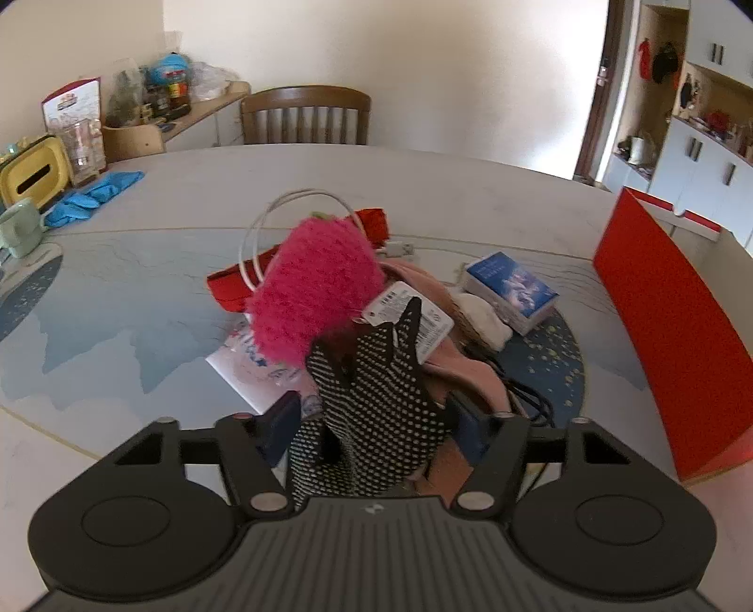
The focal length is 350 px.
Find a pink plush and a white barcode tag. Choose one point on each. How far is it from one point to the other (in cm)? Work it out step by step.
Pink plush: pixel (323, 277), depth ~ 19.4 cm
White barcode tag: pixel (388, 307), depth ~ 21.0 cm
Offset in the image plane ~ 4.0 cm
Depth offset = 21.0 - 19.4 = 1.6 cm
Total distance = sqrt(offset in the image plane**2 + depth offset**2) = sqrt(4.0**2 + 1.6**2) = 4.3 cm
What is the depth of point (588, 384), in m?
0.250
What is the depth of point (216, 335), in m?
0.273
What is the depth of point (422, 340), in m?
0.206
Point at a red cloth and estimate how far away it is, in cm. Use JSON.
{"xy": [226, 285], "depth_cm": 25.7}
